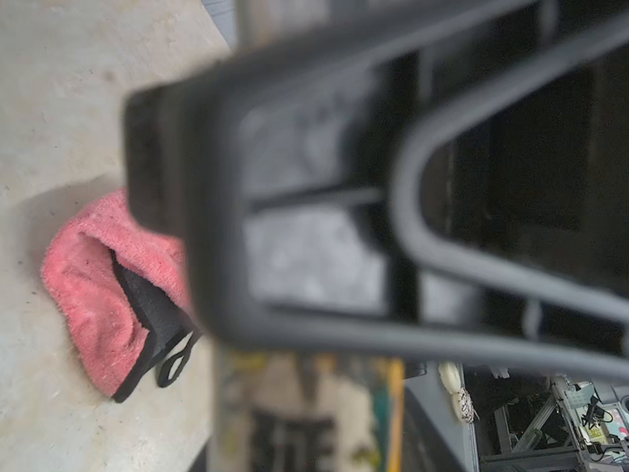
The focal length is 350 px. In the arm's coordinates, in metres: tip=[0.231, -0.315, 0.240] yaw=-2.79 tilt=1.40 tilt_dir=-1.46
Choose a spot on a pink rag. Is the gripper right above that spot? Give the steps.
Pink rag: at (107, 332)
Where the gripper would land: below the image
Error right in the image ≈ 0.019 m
Error up in the image ≈ 0.084 m
Image right, in the arm's axes = (cos(yaw), sin(yaw)) = (cos(-2.79), sin(-2.79)) = (-0.939, -0.344)
Image up, in the arm's axes = (-sin(yaw), cos(yaw)) = (0.344, -0.939)
Move = error right * image right + error up * image up = 0.019 * (-0.939, -0.344) + 0.084 * (0.344, -0.939) = (0.011, -0.085) m
Goal = tip + move = (0.231, -0.315) + (0.011, -0.085) = (0.242, -0.400) m
Distance to move = sqrt(0.011^2 + (-0.085)^2) = 0.086 m
Lined up (within 0.02 m)? 0.086 >= 0.02, so no
